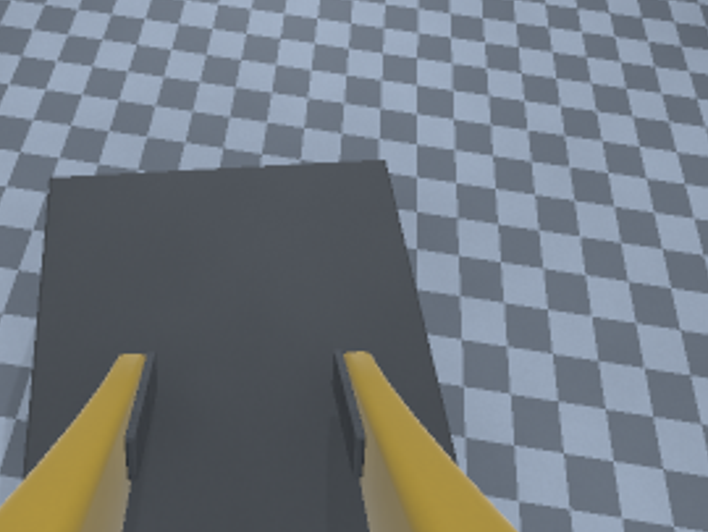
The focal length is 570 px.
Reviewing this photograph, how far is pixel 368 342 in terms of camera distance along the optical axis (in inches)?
4.34

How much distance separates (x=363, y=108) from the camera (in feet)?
0.51

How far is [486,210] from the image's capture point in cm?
15.1

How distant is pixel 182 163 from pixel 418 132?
0.210 ft

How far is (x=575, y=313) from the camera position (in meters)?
0.15

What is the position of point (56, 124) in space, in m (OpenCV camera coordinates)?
(-0.077, -0.036, 0.134)

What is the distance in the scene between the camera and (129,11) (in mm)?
151

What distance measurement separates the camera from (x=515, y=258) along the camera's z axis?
148mm

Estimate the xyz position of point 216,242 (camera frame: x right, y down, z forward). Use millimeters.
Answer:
(-27, -5, 110)

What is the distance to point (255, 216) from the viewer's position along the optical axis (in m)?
0.11

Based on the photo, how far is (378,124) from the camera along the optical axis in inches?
6.07

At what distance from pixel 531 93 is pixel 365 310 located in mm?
94
